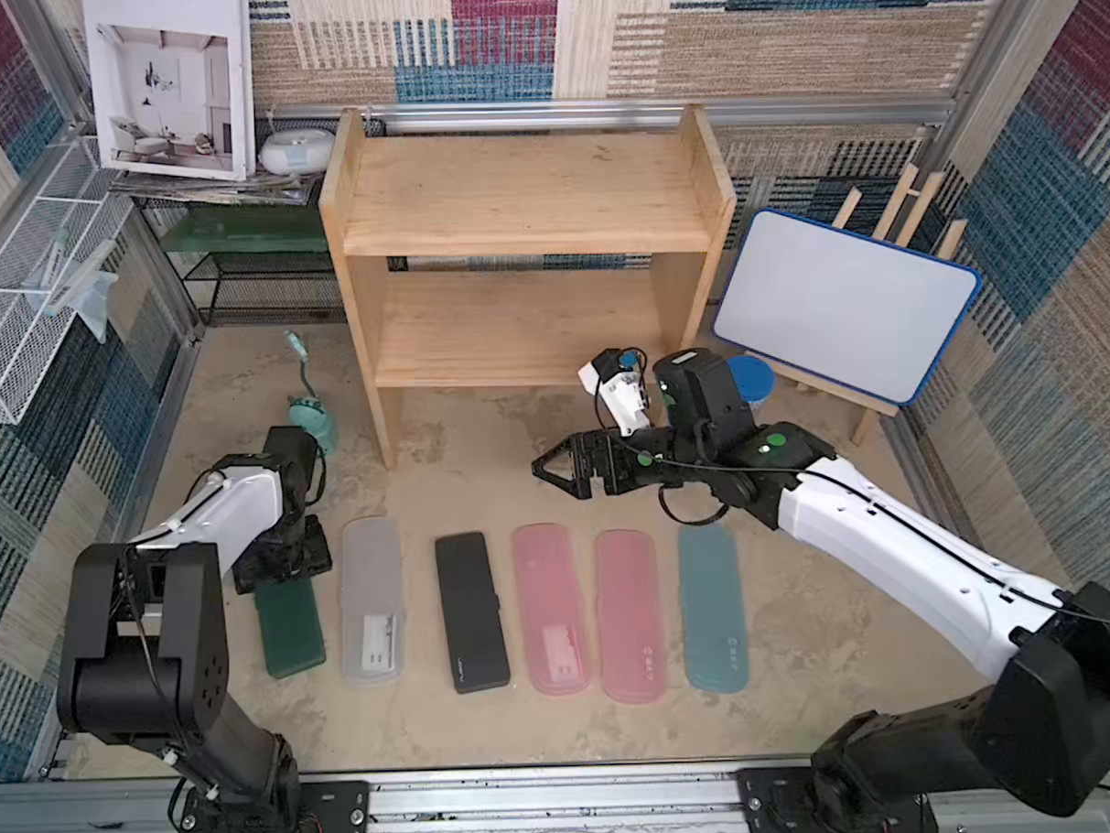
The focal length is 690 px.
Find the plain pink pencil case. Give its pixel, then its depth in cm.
(629, 594), 91.0 cm
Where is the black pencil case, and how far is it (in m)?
(475, 629), 0.864 m
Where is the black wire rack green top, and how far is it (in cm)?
(243, 265), 117.1 cm
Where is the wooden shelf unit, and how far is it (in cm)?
(461, 259), 119.3 cm
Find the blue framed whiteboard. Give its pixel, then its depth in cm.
(794, 281), 95.0 cm
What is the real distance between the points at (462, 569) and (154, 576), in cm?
47.4
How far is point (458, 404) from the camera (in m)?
1.11
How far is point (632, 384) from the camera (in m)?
0.72
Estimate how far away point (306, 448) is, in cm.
80.9
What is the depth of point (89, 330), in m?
0.78
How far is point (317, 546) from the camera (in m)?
0.85
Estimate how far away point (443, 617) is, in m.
0.88
